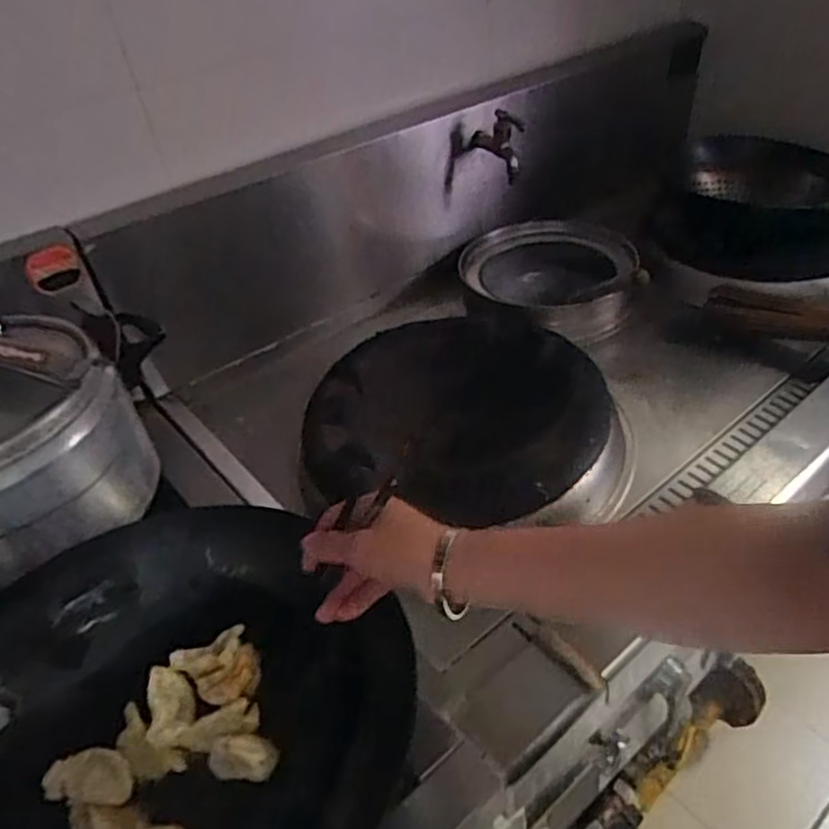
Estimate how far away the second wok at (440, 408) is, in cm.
92.6
